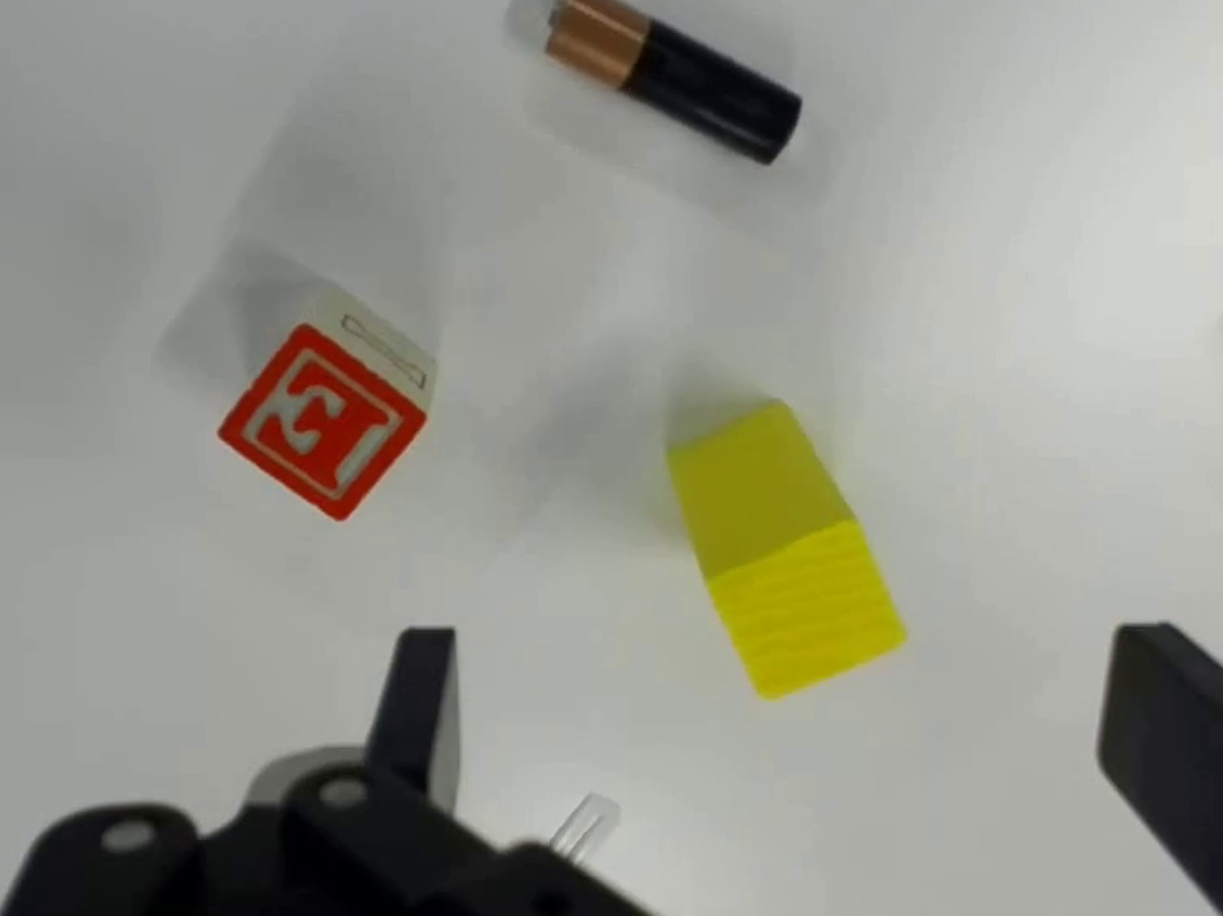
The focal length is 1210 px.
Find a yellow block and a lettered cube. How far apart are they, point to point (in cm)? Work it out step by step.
Yellow block: at (788, 565), depth: about 20.0 cm
Lettered cube: at (325, 420), depth: about 21.9 cm
Gap across the image: about 8.4 cm
Depth gap = 21.9 - 20.0 = 1.9 cm
Straight-line distance = sqrt(gap across the image^2 + depth gap^2) = sqrt(8.4^2 + 1.9^2) = 8.6 cm
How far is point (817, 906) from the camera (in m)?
0.317
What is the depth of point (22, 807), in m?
0.293
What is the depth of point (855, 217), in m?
0.236
